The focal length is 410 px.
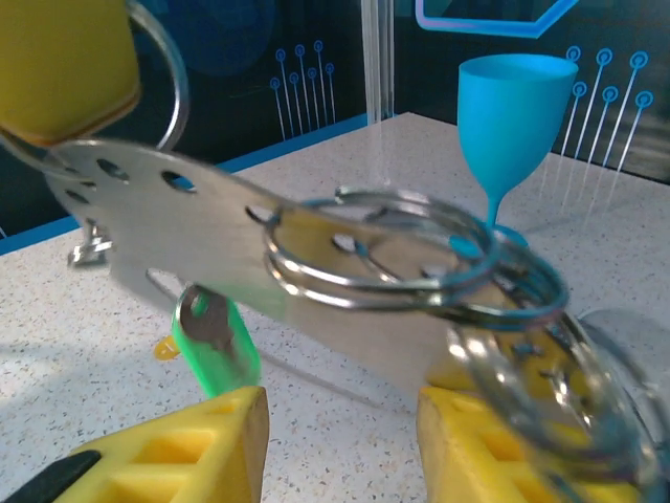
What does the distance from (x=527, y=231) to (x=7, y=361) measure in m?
0.491

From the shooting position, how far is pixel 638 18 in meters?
0.439

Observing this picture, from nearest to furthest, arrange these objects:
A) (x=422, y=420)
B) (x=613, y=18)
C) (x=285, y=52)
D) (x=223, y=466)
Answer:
(x=223, y=466) < (x=422, y=420) < (x=613, y=18) < (x=285, y=52)

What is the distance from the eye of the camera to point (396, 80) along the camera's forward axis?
76.4 cm

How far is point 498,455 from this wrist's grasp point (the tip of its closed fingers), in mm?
35

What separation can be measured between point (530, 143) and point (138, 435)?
1.045 ft

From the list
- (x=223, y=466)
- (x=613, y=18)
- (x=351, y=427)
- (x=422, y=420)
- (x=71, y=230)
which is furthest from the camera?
(x=71, y=230)

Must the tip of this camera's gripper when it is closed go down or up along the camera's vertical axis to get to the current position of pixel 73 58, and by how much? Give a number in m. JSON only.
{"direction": "up", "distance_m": 0.056}

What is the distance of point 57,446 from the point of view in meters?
0.270

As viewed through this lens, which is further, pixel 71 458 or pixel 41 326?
pixel 41 326

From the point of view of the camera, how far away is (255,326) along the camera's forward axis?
0.345 metres

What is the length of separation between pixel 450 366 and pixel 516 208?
426mm

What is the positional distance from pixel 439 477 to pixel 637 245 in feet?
1.352

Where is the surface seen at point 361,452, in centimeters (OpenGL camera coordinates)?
(1.5, -12.0, -25.0)

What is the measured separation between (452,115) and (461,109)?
0.400 m

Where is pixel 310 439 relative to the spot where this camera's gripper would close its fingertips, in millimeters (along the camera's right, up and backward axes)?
(-18, -82, -167)

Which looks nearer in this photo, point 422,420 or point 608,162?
point 422,420

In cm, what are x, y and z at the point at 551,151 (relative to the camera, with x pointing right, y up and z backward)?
(30.3, 14.7, -57.5)

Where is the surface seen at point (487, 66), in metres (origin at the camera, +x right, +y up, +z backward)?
(0.125, 0.157, -0.339)

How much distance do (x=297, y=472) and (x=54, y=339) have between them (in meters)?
0.254

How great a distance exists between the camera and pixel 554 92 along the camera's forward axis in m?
0.284

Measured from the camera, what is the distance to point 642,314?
0.316m

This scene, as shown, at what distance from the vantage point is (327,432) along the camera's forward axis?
10.34 inches

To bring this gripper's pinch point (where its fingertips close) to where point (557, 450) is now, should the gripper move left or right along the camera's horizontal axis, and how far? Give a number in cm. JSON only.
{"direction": "right", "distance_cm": 3.3}

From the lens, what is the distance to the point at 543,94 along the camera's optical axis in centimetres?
28.2

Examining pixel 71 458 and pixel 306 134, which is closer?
pixel 71 458

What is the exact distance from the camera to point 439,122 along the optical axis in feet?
2.315
